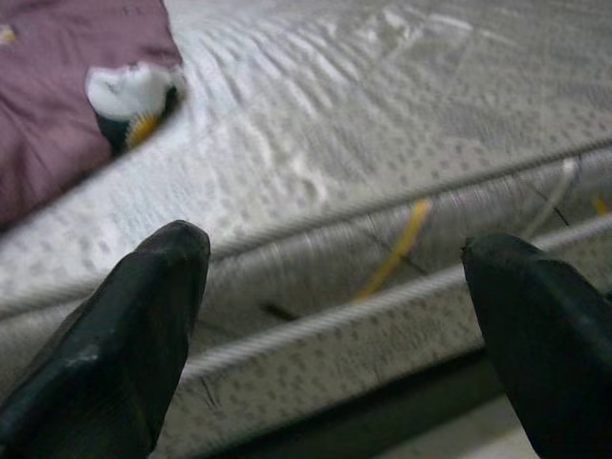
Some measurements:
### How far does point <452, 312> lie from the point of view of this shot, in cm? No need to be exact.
34

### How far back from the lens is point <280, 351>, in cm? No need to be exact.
28

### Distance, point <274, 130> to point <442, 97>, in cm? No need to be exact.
20

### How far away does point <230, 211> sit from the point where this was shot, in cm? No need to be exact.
29

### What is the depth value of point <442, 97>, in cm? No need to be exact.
44

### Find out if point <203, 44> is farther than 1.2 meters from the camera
nope

